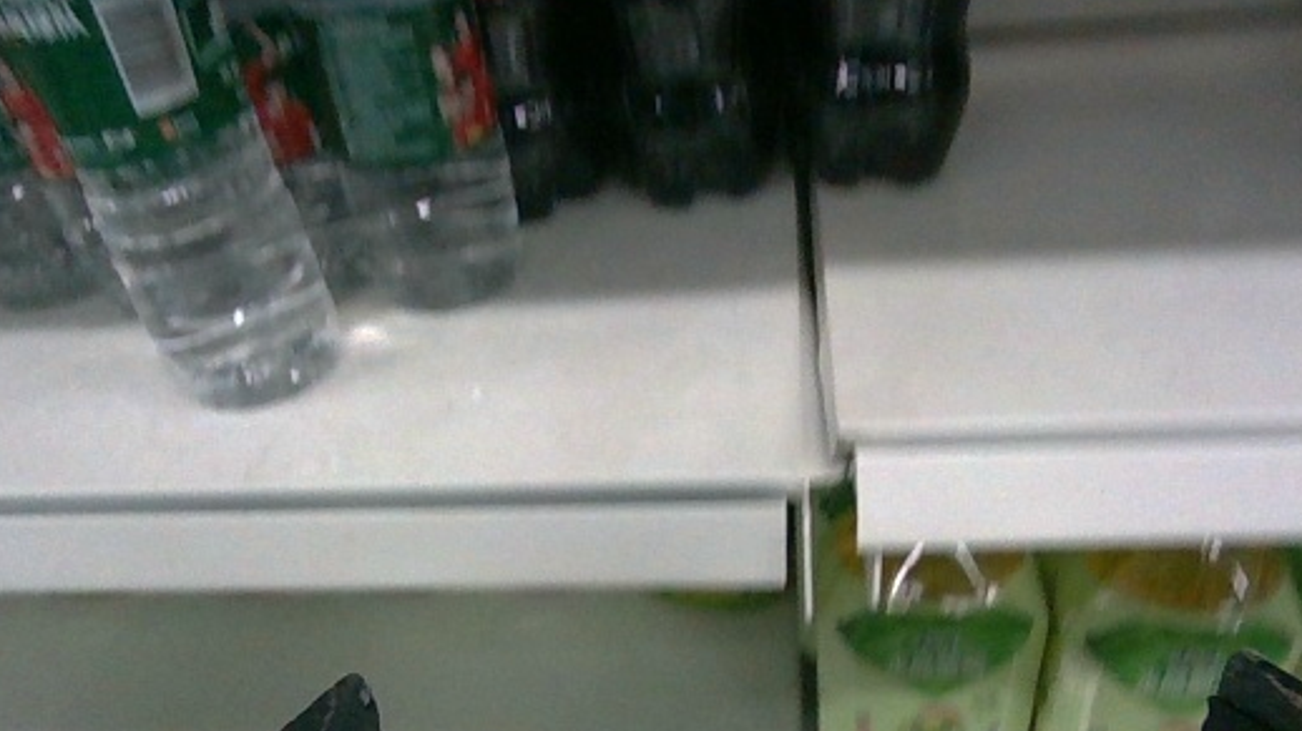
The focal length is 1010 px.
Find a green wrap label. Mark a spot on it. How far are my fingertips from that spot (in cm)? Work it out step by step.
Where the fingertips would meet: at (783, 698), depth ≈ 10.1 cm
Green wrap label: at (119, 46), depth ≈ 28.0 cm
Forward = object depth - fingertip depth = 28.0 - 10.1 = 17.9 cm
Right of the fingertips ≈ -17.0 cm
Down from the fingertips ≈ -14.2 cm
Straight-line distance = √(forward² + right² + down²) = √(17.9² + (-17.0)² + (-14.2)²) = 28.5 cm
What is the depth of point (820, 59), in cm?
41.2
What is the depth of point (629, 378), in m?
0.36
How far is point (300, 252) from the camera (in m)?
0.35
